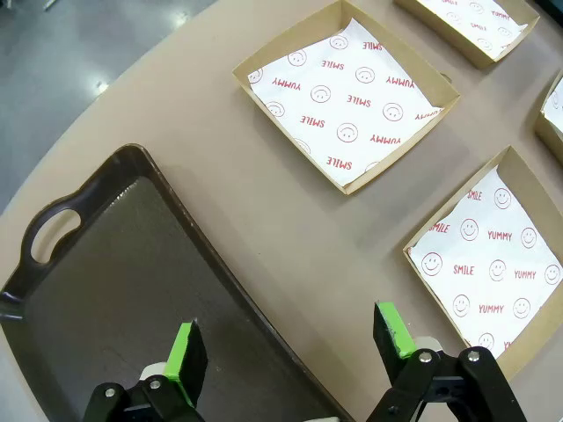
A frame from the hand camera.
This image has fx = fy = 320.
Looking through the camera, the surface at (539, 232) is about 221 millimetres away.
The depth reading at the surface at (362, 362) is 227 millimetres.
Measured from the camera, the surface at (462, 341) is 218 millimetres away.
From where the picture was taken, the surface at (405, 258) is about 236 millimetres away.
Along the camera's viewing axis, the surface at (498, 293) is 219 millimetres out.
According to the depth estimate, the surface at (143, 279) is 259 millimetres from the camera.
